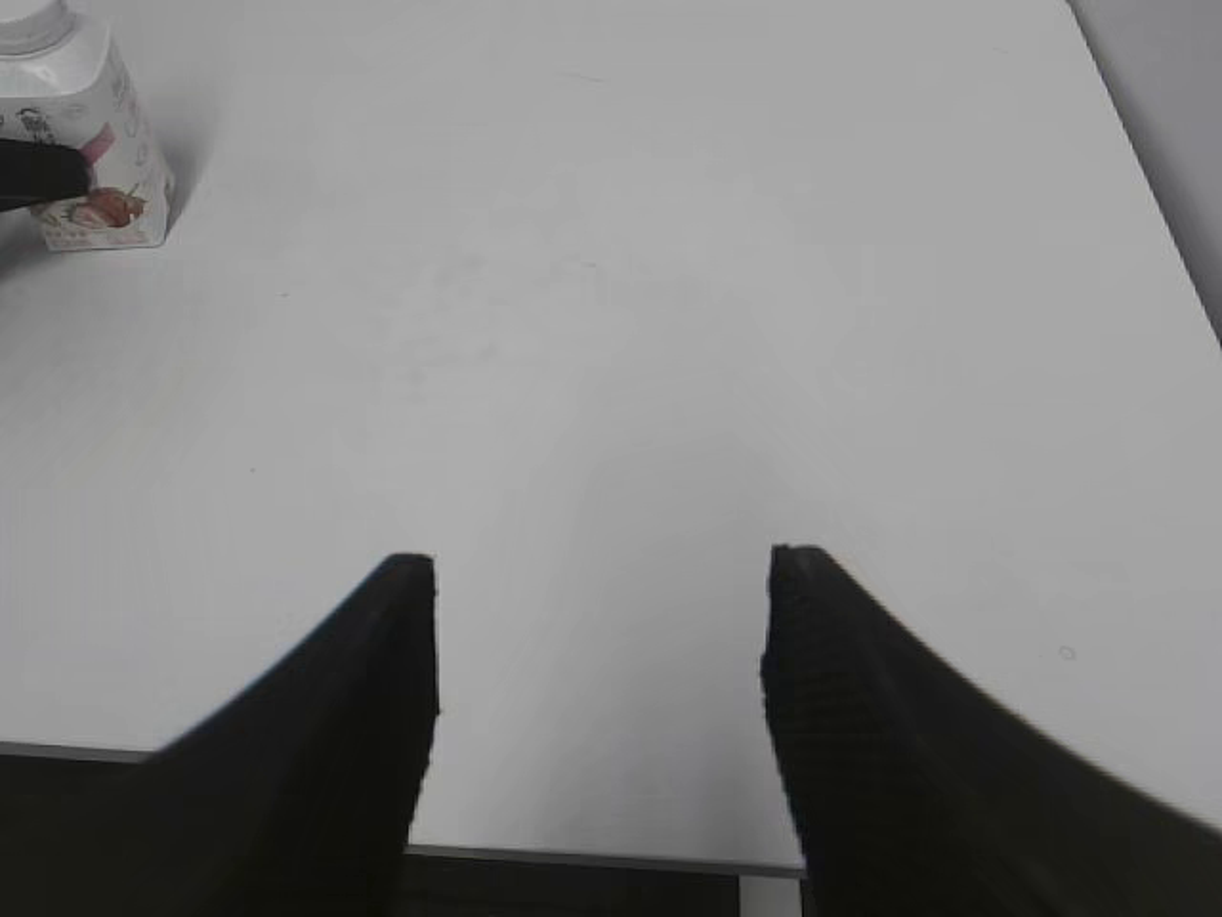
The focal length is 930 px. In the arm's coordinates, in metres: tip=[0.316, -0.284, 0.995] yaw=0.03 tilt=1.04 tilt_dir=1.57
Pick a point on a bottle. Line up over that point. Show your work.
Bottle: pixel (105, 151)
Where the gripper would land: (565, 904)
Offset right in the image: about -0.198 m
Offset up in the image: about 0.281 m
Image right, in the arm's axes = (cos(yaw), sin(yaw)) = (cos(0.03), sin(0.03)) = (1.000, 0.030)
Image up, in the arm's axes = (-sin(yaw), cos(yaw)) = (-0.030, 1.000)
Move = offset right * image right + offset up * image up = -0.198 * (1.000, 0.030) + 0.281 * (-0.030, 1.000) = (-0.206, 0.275) m
Target = tip + move = (0.316, -0.284) + (-0.206, 0.275) = (0.110, -0.009) m
Length of the move = sqrt((-0.206)^2 + 0.275^2) = 0.344 m
Lined up before moving (within 0.02 m)? 0.344 >= 0.02, so no
